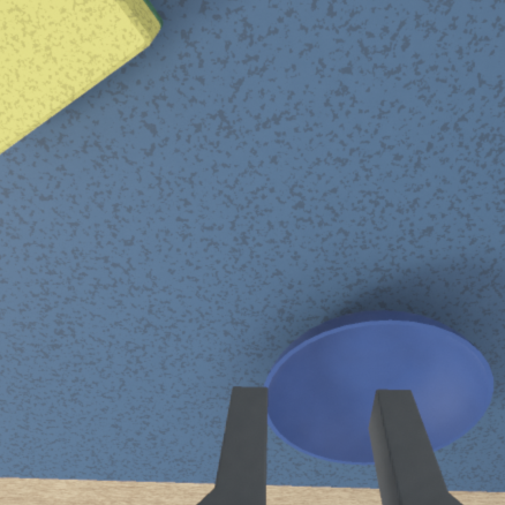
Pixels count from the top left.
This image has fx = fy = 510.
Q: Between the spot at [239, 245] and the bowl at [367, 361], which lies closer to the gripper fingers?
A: spot at [239, 245]
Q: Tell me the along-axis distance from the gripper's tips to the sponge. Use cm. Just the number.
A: 11.6
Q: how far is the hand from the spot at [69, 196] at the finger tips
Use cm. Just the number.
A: 19.4
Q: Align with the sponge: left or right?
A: left
